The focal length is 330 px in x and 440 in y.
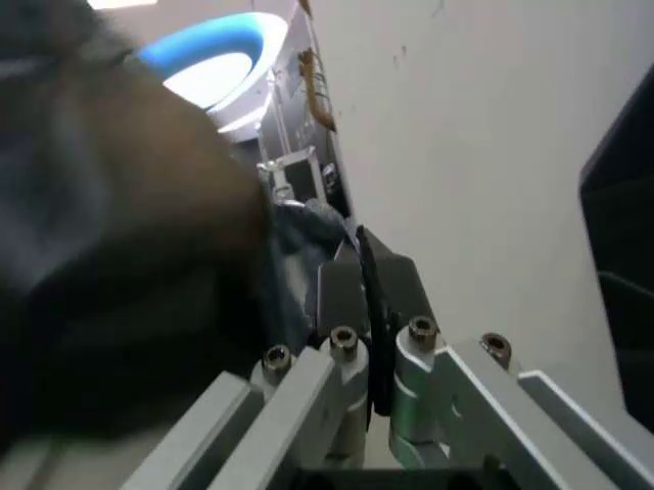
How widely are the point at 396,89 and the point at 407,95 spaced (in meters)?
0.03

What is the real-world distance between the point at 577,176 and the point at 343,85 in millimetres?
547

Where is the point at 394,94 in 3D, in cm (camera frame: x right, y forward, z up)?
(14.0, 63.7, 22.3)

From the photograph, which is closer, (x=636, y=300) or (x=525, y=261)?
(x=636, y=300)

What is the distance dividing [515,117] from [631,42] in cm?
12.6

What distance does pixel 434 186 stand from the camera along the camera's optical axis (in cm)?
58.9

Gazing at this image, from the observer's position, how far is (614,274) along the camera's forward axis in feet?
1.03

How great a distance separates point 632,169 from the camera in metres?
0.29

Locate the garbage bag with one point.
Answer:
[376,326]

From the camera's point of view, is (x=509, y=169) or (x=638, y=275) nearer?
(x=638, y=275)

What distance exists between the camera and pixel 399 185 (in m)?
0.69

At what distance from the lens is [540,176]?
409 mm

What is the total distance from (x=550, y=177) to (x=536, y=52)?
111 mm

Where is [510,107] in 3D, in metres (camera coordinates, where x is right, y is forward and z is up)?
(0.245, 0.426, 0.138)

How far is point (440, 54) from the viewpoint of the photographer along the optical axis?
1.689ft

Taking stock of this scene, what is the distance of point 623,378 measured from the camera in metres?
0.33

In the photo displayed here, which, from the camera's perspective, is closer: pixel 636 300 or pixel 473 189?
pixel 636 300

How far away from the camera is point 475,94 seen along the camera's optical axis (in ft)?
1.54
